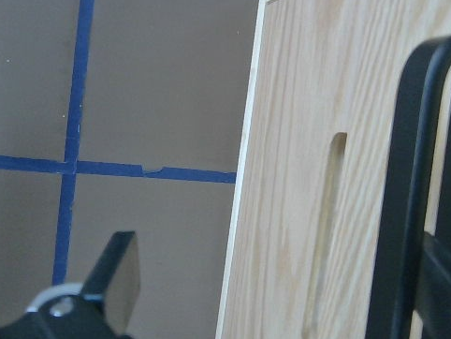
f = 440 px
- How far are the pincers' tips from the handle at [407, 197]? Tell me briefly.
- Around 5.3 centimeters, I'd say.
